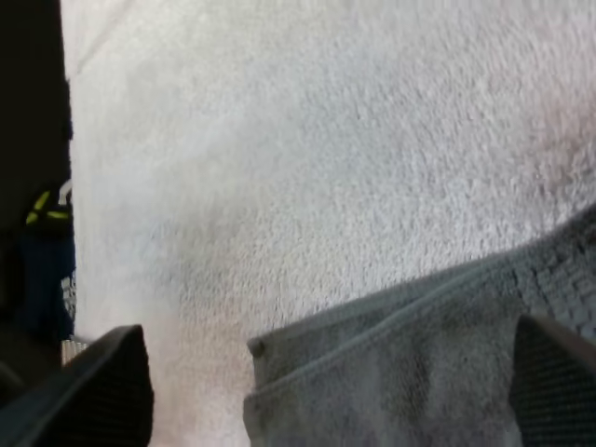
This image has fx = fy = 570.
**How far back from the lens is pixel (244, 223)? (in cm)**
37 centimetres

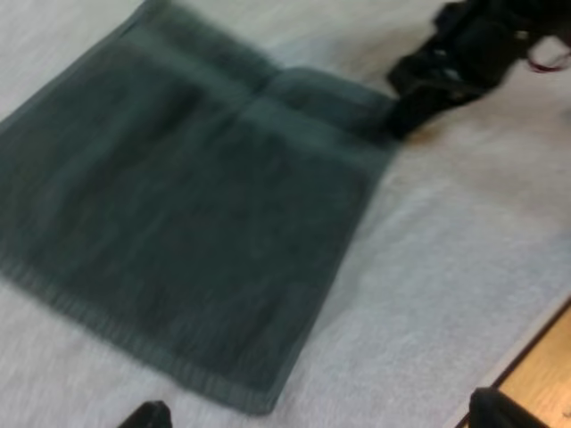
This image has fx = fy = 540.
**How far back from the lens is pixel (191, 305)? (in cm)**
35 centimetres

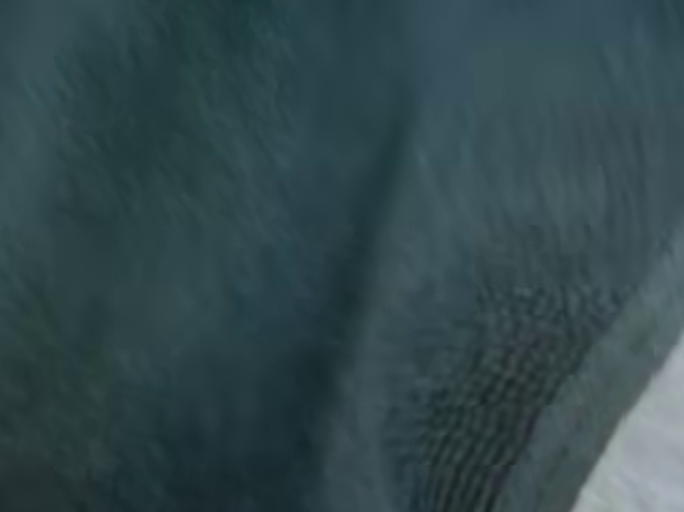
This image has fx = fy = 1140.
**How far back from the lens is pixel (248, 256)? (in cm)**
13 centimetres

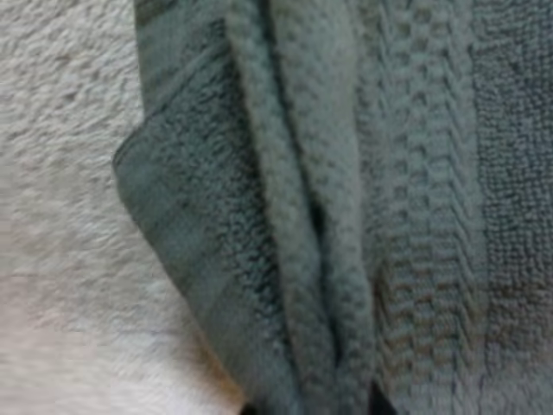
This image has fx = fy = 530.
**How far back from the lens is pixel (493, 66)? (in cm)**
12 centimetres

